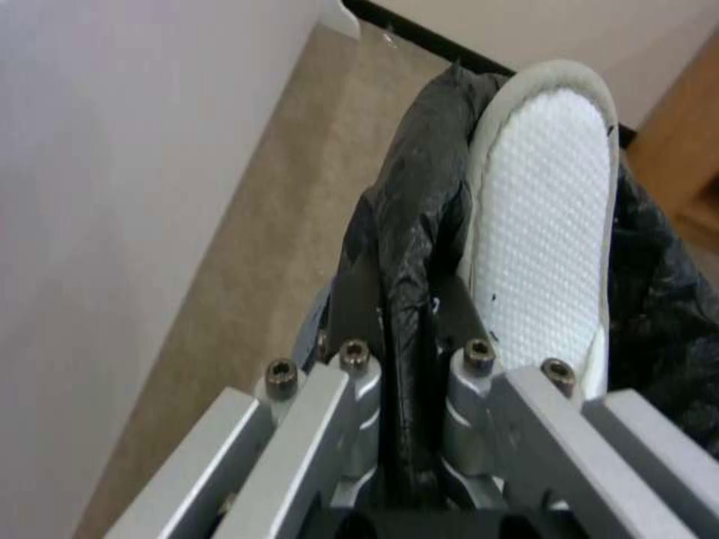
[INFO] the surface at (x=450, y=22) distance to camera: 119 centimetres
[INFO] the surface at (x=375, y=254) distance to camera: 12 centimetres
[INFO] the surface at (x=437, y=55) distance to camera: 124 centimetres
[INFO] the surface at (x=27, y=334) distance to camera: 28 centimetres
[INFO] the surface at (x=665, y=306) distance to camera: 20 centimetres
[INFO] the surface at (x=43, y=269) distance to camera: 28 centimetres
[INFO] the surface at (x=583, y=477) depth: 6 centimetres
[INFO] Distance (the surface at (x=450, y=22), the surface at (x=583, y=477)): 131 centimetres
